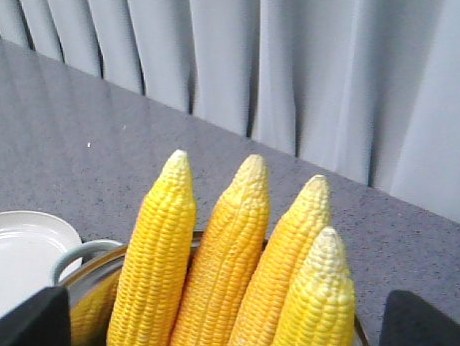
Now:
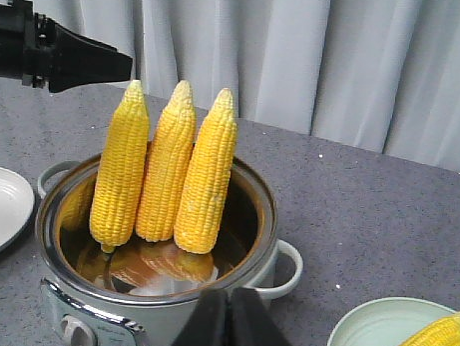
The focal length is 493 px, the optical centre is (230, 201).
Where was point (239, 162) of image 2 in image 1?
hidden
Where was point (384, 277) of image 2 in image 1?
out of view
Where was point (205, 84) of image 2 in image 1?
[325, 134]
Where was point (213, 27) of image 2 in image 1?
[341, 64]
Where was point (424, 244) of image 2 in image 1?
out of view
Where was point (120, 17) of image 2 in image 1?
[231, 47]
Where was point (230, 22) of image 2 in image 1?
[363, 60]
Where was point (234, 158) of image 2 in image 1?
hidden
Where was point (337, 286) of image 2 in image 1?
out of view
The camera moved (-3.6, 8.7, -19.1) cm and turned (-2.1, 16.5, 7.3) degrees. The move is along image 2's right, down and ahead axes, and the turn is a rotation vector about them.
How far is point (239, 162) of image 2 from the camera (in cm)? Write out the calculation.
Same point in image 1: hidden, so can't triangulate
Depth ≈ 55.2 cm
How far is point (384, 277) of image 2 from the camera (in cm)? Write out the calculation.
Same point in image 1: out of view, so can't triangulate
Depth ≈ 61.2 cm
